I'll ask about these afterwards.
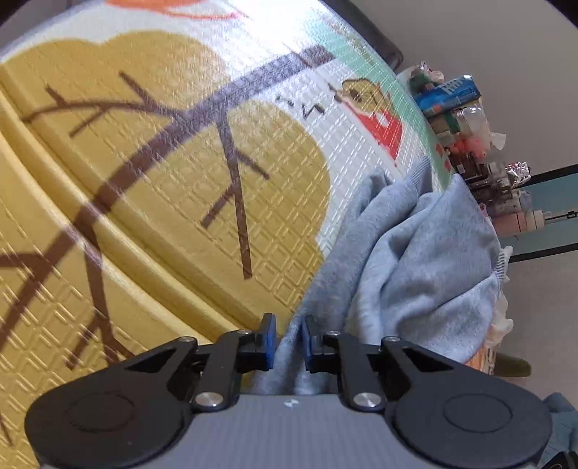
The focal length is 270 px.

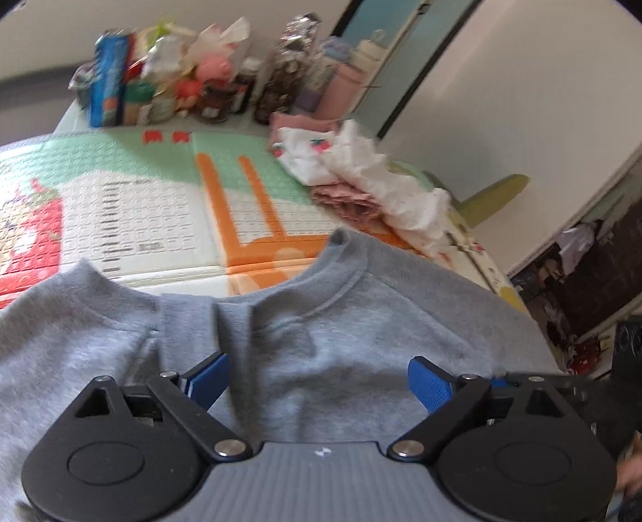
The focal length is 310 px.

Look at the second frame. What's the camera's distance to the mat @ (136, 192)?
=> 12.7 inches or so.
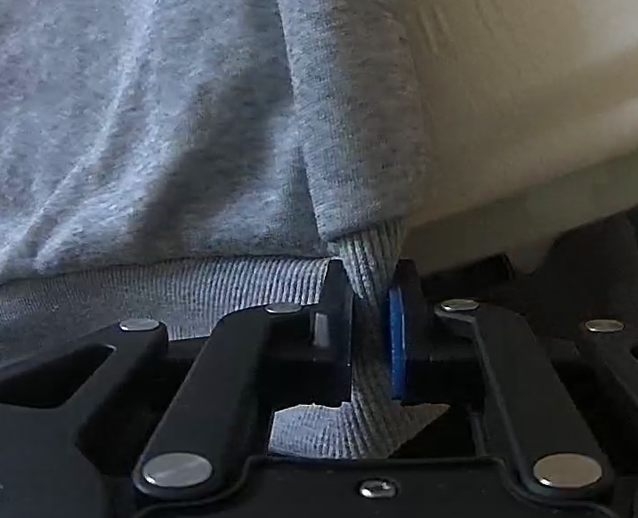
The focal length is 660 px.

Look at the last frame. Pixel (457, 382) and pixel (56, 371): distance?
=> It's about 2.2 inches.
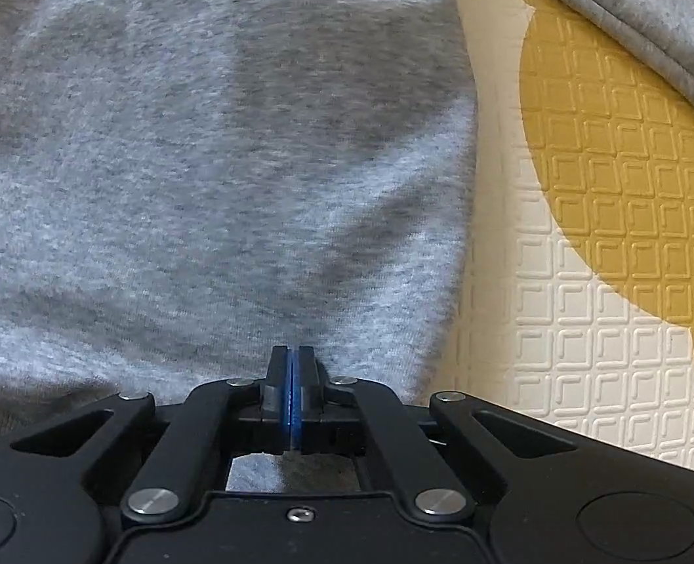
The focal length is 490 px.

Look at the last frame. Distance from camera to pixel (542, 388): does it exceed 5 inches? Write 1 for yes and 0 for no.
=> 1
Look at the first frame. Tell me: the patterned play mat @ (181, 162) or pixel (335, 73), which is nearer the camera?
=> Pretty sure it's the patterned play mat @ (181, 162).
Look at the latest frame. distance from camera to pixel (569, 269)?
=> Around 7.5 inches.
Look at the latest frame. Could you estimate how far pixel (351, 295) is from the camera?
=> Approximately 6.7 inches.
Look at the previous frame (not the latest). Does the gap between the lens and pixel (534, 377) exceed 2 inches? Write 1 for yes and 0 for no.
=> 1
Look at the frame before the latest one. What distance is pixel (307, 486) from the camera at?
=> 2.5 inches from the camera.
